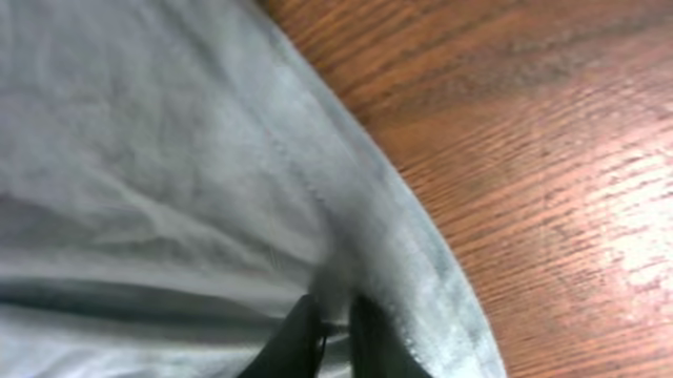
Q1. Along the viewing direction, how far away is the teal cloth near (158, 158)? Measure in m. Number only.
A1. 0.094

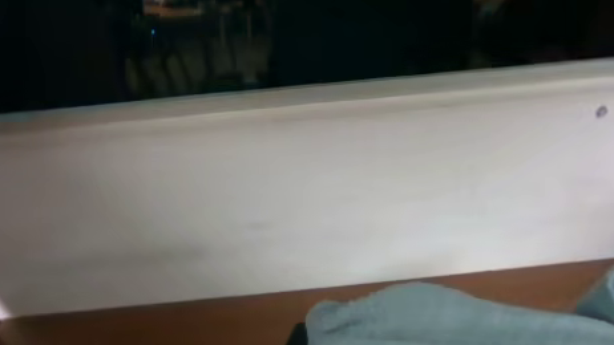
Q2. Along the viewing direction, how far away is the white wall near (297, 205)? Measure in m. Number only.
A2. 0.695

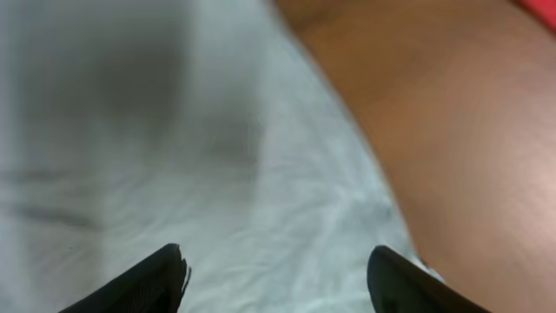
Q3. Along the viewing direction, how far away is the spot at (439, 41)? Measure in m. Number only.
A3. 0.164

